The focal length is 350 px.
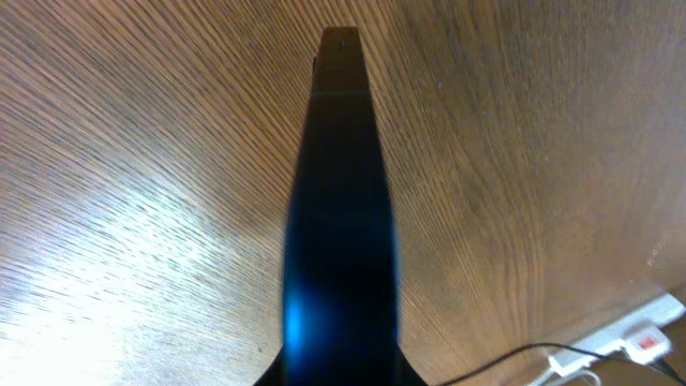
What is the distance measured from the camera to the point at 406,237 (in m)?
0.199

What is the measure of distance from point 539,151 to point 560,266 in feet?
0.565

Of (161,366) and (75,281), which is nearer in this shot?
(75,281)

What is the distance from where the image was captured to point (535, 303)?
355 millimetres

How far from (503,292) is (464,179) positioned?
0.173 m

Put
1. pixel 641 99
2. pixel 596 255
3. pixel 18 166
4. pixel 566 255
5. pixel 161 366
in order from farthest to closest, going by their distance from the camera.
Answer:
1. pixel 596 255
2. pixel 566 255
3. pixel 161 366
4. pixel 641 99
5. pixel 18 166

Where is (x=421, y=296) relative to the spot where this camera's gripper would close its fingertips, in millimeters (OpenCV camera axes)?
(59, 42, 162)

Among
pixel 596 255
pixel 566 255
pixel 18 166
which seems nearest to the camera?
pixel 18 166

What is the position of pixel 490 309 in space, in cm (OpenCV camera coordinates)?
(13.6, 10.7, 32.2)

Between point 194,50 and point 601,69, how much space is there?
0.573 ft

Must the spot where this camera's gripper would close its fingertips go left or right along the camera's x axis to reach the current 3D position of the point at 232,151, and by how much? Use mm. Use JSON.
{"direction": "left", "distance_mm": 40}

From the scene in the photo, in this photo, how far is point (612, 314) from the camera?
19.93 inches

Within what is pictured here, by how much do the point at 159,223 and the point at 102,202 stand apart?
21 mm

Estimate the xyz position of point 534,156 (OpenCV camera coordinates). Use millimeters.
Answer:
(103, -21, 187)

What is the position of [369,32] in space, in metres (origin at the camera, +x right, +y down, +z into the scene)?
(0.008, -0.053, 0.114)

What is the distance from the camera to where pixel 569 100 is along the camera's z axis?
0.547 feet

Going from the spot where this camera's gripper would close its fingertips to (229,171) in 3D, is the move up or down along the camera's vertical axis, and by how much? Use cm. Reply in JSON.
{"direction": "up", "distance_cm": 4.2}

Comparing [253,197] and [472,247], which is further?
[472,247]

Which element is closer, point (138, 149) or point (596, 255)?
point (138, 149)

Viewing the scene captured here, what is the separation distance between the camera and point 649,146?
0.220 metres

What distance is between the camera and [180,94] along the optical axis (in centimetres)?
10.8

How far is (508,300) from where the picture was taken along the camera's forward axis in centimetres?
32.2

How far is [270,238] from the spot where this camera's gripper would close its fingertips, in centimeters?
7.7

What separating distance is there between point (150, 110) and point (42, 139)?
32 millimetres

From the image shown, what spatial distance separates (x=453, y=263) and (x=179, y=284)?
170mm

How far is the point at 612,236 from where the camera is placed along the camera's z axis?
30.0 cm

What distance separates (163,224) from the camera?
13.9cm
